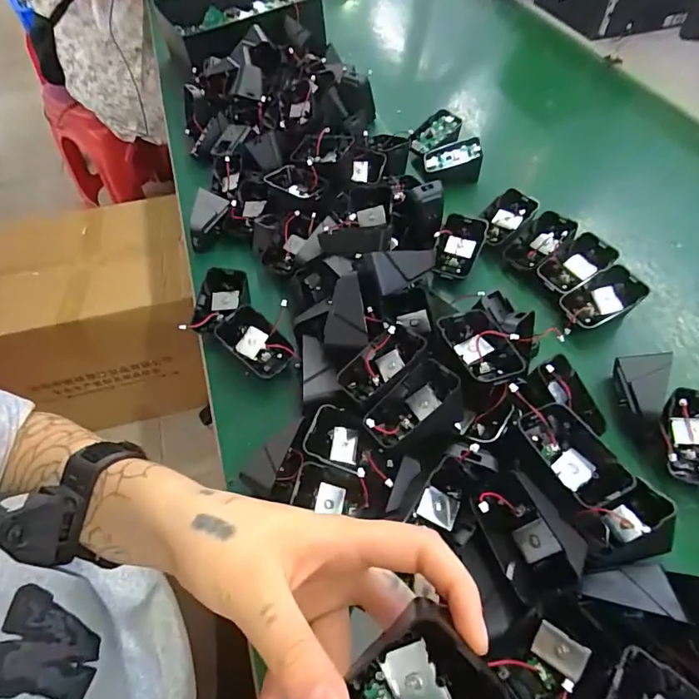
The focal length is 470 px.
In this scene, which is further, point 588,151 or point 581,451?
point 588,151

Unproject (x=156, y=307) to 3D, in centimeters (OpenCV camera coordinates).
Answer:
(-38.3, -8.3, 92.6)

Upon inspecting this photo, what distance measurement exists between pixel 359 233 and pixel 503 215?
6.88 inches

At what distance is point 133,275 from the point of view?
1.04 meters

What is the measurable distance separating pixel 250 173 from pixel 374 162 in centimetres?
14.7

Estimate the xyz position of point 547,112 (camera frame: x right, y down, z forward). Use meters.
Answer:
(0.398, -0.475, 0.937)

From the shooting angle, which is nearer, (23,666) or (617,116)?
(23,666)

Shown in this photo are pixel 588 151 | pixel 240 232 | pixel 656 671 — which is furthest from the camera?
pixel 588 151

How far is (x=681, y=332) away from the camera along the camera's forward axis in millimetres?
440

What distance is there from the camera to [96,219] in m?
1.12

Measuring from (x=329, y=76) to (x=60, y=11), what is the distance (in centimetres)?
87.6

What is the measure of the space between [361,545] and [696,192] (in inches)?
31.19

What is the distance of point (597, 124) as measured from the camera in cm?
84.0

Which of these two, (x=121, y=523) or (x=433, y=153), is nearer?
(x=121, y=523)

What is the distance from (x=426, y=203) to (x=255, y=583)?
0.39 meters

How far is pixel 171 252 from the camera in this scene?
3.430ft

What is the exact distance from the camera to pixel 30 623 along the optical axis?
0.21 m

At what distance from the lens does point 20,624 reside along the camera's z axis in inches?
7.95

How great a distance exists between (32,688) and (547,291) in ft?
1.59

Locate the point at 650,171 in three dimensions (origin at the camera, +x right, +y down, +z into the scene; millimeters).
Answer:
(490, -291, 761)

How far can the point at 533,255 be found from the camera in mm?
496

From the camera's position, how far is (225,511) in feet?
0.70

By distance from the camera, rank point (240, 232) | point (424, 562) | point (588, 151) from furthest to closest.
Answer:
point (588, 151)
point (240, 232)
point (424, 562)
